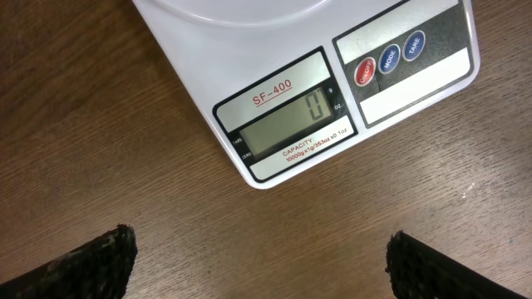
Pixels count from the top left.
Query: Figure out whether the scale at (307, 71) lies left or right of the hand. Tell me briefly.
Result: The scale at (307, 71) is positioned to the gripper's right.
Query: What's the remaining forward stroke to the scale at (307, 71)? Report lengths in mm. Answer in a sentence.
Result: Along the gripper's pointing direction, the scale at (307, 71) lies ahead of the fingertips by 78 millimeters.
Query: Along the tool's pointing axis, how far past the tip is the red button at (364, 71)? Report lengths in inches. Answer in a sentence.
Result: In the pointing direction, the distance still to close between the jaws and the red button at (364, 71) is 3.2 inches.
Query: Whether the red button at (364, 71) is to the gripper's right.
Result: yes
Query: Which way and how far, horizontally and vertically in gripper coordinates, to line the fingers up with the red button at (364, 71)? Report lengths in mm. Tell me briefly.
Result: You'd move 55 millimeters right and 46 millimeters up.
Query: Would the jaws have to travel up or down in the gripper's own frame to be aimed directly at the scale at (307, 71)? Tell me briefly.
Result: Move up.
